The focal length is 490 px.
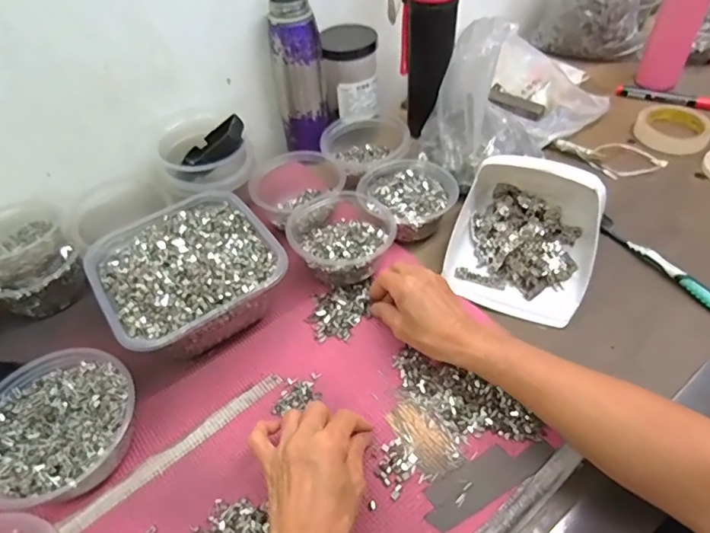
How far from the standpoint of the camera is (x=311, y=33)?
0.615m

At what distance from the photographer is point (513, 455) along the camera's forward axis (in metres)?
0.419

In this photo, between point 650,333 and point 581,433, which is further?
point 650,333

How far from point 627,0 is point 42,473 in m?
0.993

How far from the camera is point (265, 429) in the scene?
407 millimetres

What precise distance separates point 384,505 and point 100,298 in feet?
1.067

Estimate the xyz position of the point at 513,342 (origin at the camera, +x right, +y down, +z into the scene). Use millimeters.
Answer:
(138, 66, 427)

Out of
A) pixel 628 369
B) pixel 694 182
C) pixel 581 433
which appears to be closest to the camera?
pixel 581 433

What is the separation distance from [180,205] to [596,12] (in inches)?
28.95

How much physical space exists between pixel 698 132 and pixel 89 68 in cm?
80.0

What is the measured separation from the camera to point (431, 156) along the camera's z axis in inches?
25.73

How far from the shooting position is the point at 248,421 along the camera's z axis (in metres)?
0.457

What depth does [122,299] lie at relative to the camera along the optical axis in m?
0.476

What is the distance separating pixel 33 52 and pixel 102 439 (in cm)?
39.3

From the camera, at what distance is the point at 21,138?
1.759 ft

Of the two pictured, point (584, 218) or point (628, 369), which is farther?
point (584, 218)

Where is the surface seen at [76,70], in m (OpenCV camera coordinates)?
(-0.302, -0.212, 0.532)

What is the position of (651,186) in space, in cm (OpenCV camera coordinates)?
(39.2, -10.6, 64.9)

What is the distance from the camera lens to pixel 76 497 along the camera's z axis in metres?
0.419

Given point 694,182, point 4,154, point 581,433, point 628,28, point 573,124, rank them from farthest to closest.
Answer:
point 628,28
point 573,124
point 694,182
point 4,154
point 581,433

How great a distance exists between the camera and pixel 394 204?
1.926ft

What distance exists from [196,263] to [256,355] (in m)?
0.111
